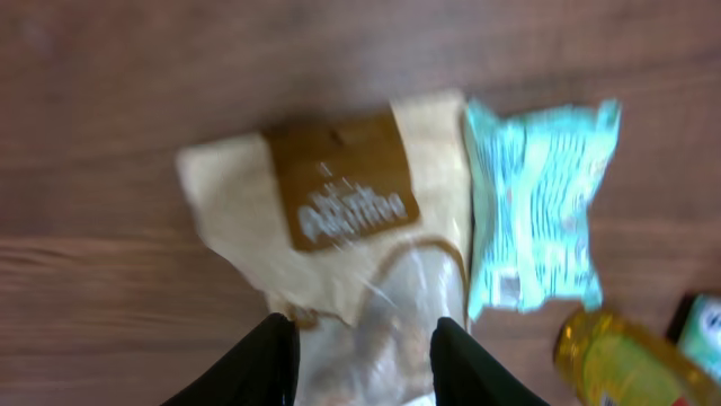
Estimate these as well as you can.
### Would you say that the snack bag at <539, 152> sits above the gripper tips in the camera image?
yes

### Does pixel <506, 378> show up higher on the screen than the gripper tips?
no

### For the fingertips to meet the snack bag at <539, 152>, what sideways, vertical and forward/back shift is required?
right: 89 mm, up: 15 mm, forward: 105 mm

